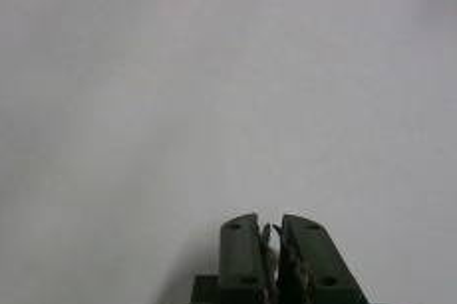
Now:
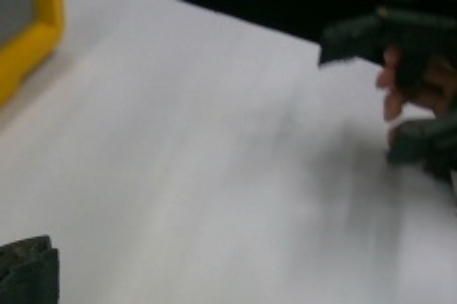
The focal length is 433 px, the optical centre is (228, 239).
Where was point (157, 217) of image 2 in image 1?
out of view
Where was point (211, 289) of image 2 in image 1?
[302, 21]
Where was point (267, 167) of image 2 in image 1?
out of view
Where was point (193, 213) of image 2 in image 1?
out of view
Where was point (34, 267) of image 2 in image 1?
on the gripper
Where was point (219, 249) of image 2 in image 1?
out of view
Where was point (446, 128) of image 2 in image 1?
moved
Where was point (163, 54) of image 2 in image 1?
out of view
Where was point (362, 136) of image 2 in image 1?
out of view
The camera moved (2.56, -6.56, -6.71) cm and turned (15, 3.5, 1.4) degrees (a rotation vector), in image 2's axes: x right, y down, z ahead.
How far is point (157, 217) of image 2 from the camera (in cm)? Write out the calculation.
Match in image 1: out of view, so can't triangulate
Depth: about 26.8 cm
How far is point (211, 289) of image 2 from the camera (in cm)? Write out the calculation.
Match in image 1: (302, 21)
Lens distortion: small
Corrected for the turn = (302, 21) rotated by (-15, -3.5, -1.4) degrees = (266, 149)
Parallax in y = 149 - 289 = -140 px
Pixels from centre = 149 - 239 = -90 px
Depth = (focal length * move down - pixels from centre * move ahead) / parallax = (433 * (-6.56) - (-90) * (-6.71)) / (-140) = (-2840.48 - 603.9) / (-140) = -3444.38 / (-140) = 24.6 cm
